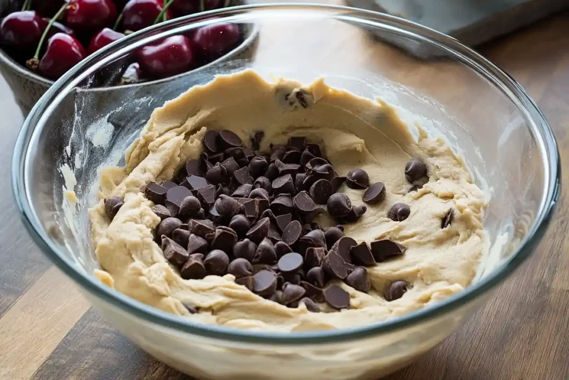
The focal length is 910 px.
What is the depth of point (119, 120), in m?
0.394
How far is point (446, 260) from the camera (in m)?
0.338
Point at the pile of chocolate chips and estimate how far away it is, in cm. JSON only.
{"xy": [269, 221], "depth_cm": 35.9}
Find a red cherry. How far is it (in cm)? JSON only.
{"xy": [166, 57], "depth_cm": 40.2}
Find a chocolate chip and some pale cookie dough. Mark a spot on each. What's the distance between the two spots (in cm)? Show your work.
Chocolate chip: pixel (386, 248), depth ≈ 34.6 cm
Pale cookie dough: pixel (345, 150), depth ≈ 39.3 cm
Offset in the image plane ≈ 4.2 cm
Depth offset = 39.3 − 34.6 = 4.7 cm
Straight-line distance = √(offset in the image plane² + depth offset²) = √(4.2² + 4.7²) = 6.3 cm
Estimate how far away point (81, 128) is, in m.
0.376
